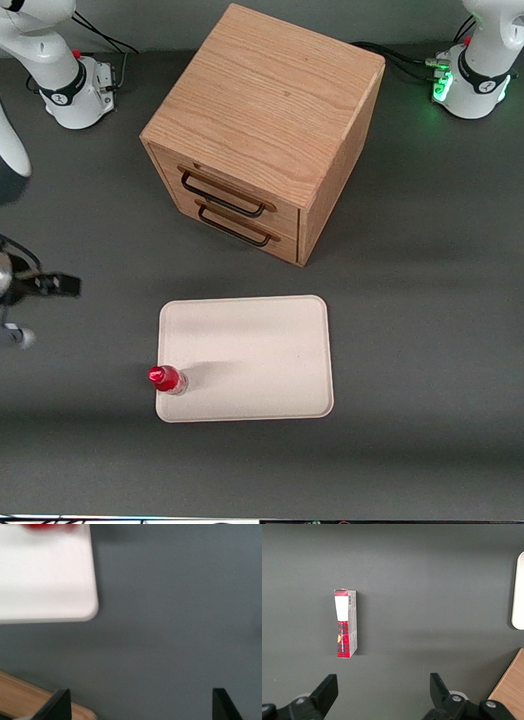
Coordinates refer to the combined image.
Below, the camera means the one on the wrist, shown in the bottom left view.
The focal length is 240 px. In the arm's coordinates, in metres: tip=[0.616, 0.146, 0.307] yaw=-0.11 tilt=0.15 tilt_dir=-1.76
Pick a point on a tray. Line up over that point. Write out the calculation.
Tray: pixel (20, 580)
Spot straight below the gripper: (151, 592)
Gap right in the picture ~ -0.246 m
Gap up in the picture ~ 0.029 m
Picture right, in the arm's axes = (cos(yaw), sin(yaw)) = (cos(-0.11), sin(-0.11)) = (0.994, -0.110)
Picture up, in the arm's axes = (-sin(yaw), cos(yaw)) = (0.110, 0.994)
Move = gap right * picture right + gap up * picture up = -0.246 * (0.994, -0.110) + 0.029 * (0.110, 0.994) = (-0.241, 0.056) m
Goal = tip + move = (0.616, 0.146) + (-0.241, 0.056) = (0.375, 0.202) m
Distance to move = sqrt((-0.241)**2 + 0.056**2) = 0.247 m
Lined up before moving (within 0.02 m)? 0.247 >= 0.02, so no
